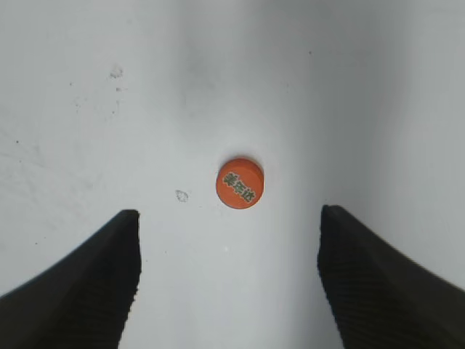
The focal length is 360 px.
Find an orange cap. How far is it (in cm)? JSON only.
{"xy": [240, 181], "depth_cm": 21.2}
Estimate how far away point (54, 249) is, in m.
0.256
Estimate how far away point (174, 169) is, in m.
0.227
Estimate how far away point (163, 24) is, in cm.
19.9
